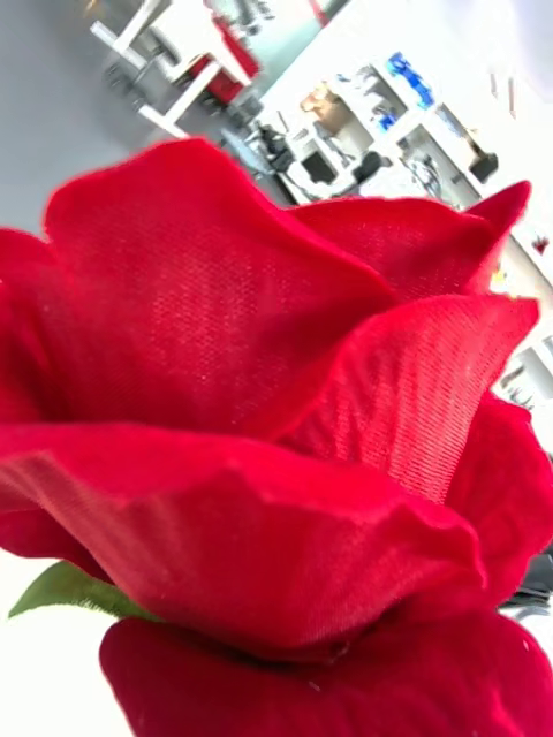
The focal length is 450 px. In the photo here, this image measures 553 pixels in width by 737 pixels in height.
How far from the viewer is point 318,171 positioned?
573.6cm

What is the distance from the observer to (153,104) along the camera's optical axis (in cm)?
401.3

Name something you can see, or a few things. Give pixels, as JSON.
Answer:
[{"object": "dark-red rose", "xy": [266, 462]}]

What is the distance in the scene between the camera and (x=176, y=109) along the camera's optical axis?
393.9cm

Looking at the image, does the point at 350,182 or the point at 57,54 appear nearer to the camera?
the point at 350,182

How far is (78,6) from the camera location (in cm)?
423.3

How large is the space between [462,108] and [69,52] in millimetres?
4119

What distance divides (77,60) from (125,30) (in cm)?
145.7

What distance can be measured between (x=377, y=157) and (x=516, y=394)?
365.3cm

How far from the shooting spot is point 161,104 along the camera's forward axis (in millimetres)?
4163

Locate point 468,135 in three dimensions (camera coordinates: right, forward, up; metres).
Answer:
(2.213, 5.099, 2.668)

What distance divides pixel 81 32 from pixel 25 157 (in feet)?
8.12

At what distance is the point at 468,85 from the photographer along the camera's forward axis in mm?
5058

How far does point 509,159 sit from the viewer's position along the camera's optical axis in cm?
497.5

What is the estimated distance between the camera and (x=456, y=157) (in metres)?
5.18

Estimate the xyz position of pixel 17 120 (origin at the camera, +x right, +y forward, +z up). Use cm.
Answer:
(-138.8, 242.2, 135.1)
